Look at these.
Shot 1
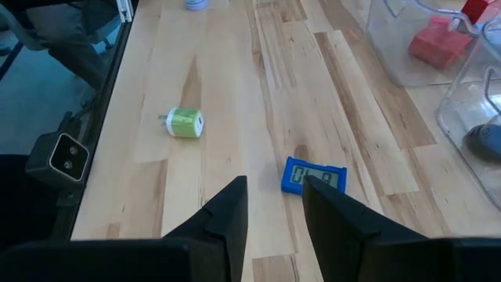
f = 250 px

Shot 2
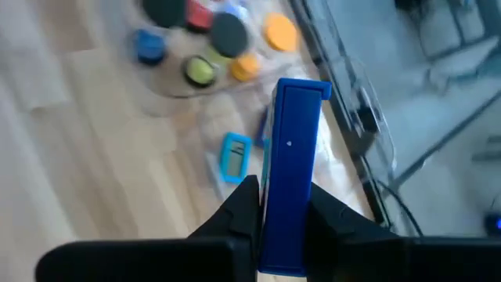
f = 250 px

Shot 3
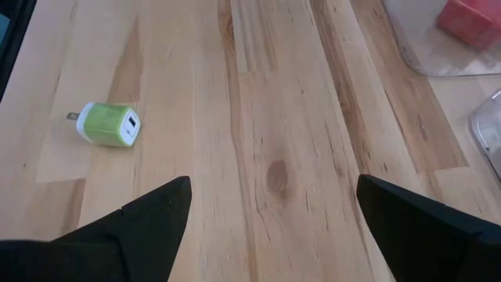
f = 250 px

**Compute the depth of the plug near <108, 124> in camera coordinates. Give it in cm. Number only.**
19.3

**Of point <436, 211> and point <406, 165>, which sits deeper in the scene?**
point <406, 165>

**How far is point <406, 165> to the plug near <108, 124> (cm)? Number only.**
23.6

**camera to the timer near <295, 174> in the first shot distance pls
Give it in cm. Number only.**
26.2

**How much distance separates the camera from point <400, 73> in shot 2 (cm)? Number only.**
217.8

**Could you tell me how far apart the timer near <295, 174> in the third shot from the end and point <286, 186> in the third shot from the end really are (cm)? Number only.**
1.5

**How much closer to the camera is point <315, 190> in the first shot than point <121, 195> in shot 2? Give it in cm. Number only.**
18.3

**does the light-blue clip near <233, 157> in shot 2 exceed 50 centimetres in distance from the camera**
nope

